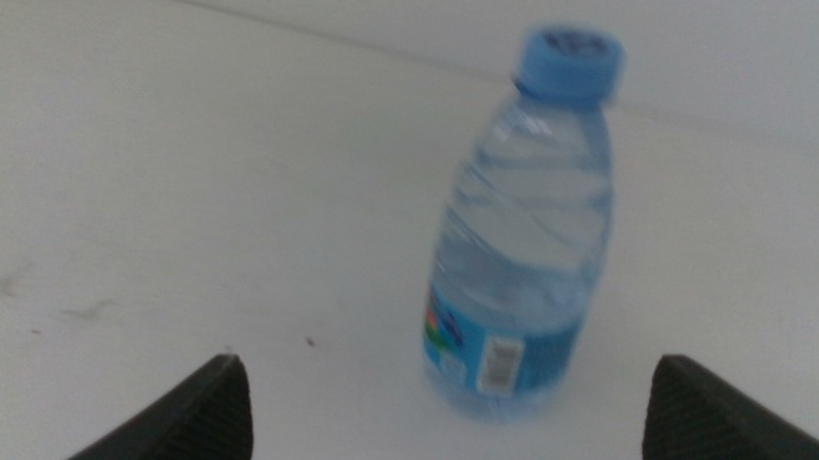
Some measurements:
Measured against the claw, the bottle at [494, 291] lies right.
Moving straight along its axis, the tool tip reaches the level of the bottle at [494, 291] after 11 cm.
